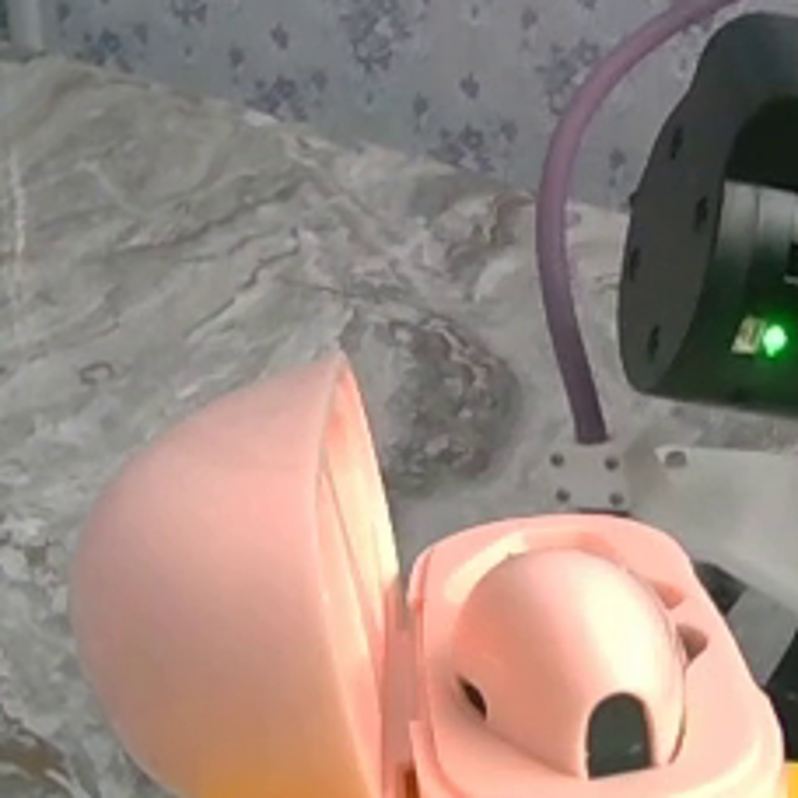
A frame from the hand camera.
the pale pink earbud at [565, 649], width
(Unit: millimetres) 12 mm
Could you estimate how far the pink case at [271, 684] is from the camera? (Unit: millimetres) 69 mm
Next, the distance between the pink case at [271, 684] and the pale pink earbud at [565, 649]. (Unit: millimetres) 15 mm
